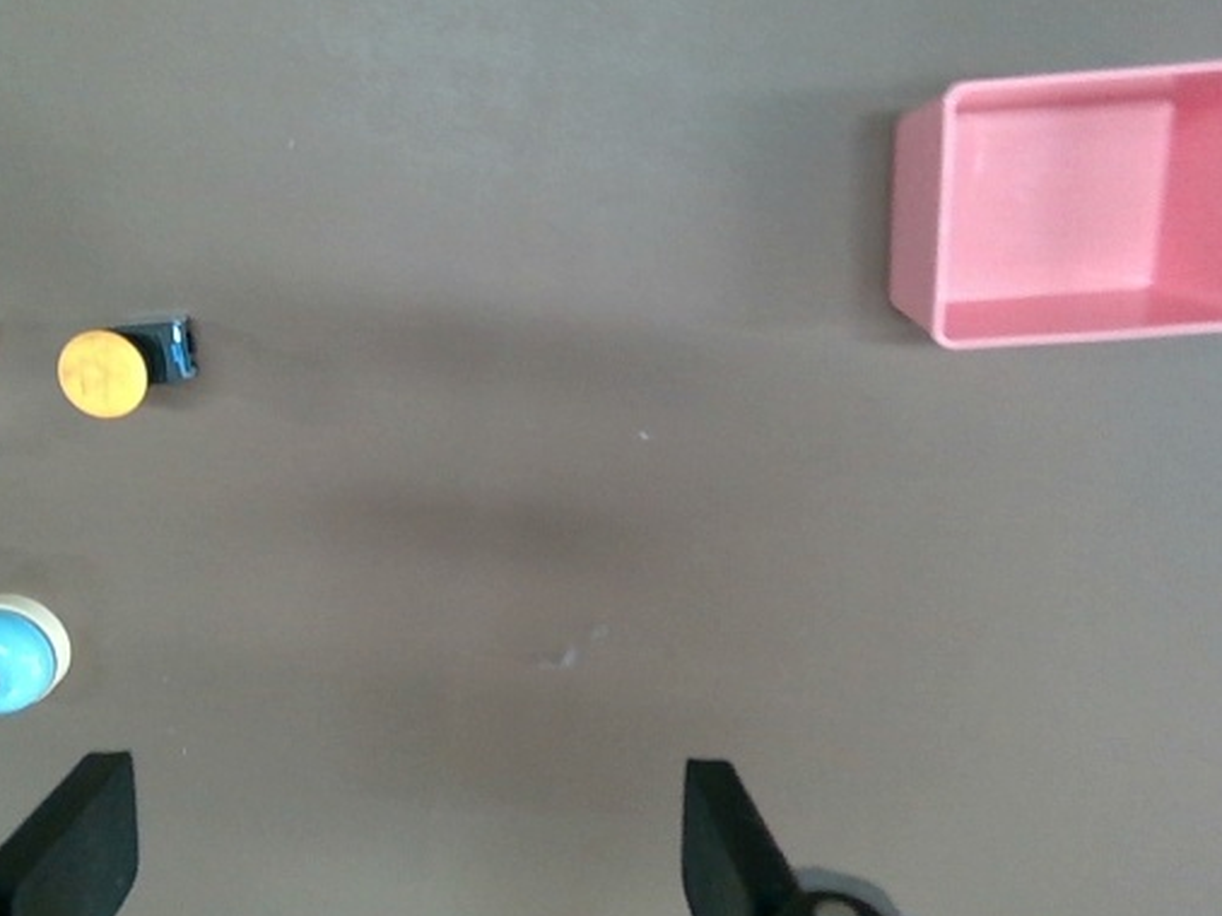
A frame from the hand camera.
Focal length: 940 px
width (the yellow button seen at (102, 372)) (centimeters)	4
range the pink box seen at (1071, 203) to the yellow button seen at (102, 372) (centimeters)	46
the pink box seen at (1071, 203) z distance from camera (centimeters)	45
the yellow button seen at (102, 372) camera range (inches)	16
